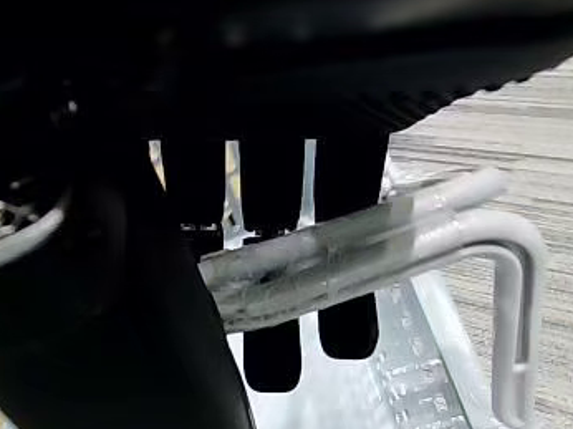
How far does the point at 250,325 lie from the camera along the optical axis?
0.307 ft

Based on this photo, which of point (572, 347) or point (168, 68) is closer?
point (168, 68)

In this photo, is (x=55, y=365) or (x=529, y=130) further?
(x=529, y=130)

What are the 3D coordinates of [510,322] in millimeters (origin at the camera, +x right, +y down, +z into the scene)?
(58, 29, 135)

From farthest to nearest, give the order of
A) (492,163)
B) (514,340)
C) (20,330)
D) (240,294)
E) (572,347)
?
(492,163) > (572,347) > (514,340) > (240,294) > (20,330)

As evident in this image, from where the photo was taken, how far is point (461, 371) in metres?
0.20

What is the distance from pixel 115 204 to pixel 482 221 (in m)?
0.07

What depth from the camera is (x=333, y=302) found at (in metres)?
0.09

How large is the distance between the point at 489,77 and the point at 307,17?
0.03 metres

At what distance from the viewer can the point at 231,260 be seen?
3.62 inches

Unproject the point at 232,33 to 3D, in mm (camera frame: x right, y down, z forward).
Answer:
(-6, -17, 52)

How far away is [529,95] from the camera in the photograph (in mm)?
1076

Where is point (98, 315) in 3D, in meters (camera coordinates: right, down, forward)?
(-0.021, 0.011, 0.052)

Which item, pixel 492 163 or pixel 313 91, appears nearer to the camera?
pixel 313 91

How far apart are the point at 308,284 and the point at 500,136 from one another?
39.47 inches

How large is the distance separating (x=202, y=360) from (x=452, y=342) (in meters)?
0.16

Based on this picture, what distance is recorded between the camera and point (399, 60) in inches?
2.28

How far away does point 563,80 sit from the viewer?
1.09m

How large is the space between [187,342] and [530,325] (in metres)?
0.11

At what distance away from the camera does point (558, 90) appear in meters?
1.07

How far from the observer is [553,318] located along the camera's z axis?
712mm

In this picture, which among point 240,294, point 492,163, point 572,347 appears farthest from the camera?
point 492,163
